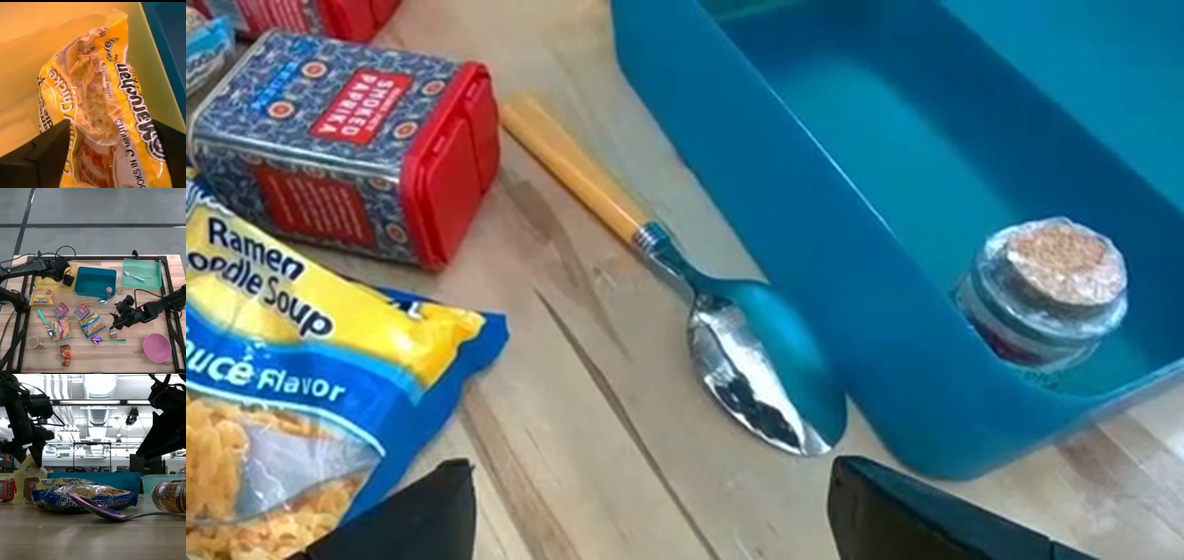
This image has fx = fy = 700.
In the direction the gripper is pointing, how far off is the red tin @ (353,140), in inches? Number only. 5.3
what's the in-plane offset to the spice jar @ (1046,289) from the tool tip's line
Measure in inches. Number only. Use signs: + is right and up. 3.9, 0.7
Determine the vertical component, in the gripper camera image, of the red tin @ (353,140)'s offset from the gripper's pointing line. Measure in inches. Number only. Use signs: + is up. 2.0
